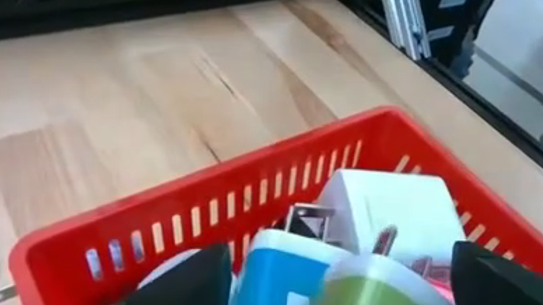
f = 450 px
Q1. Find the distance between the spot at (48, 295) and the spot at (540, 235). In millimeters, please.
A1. 160 millimeters

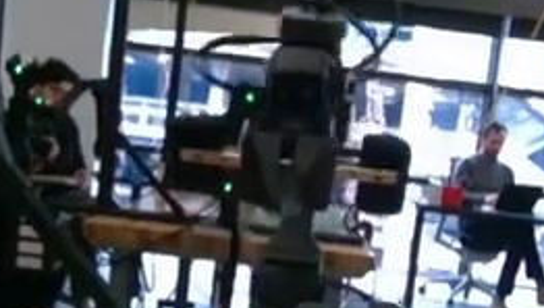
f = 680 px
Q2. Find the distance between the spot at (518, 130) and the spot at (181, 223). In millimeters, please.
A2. 3161 millimeters

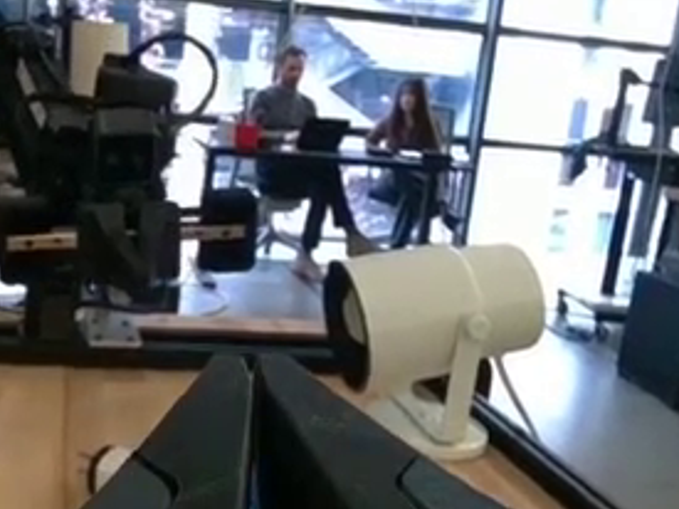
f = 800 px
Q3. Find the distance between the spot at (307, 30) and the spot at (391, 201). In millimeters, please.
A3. 1038 millimeters

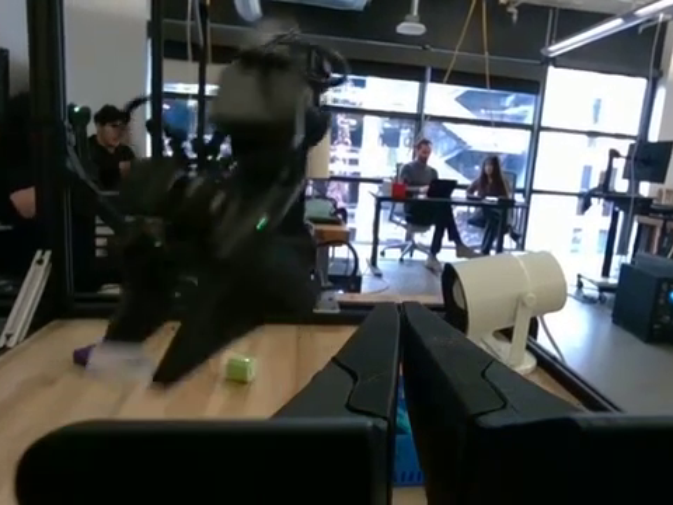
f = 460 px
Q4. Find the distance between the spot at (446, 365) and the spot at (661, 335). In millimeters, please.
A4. 3629 millimeters

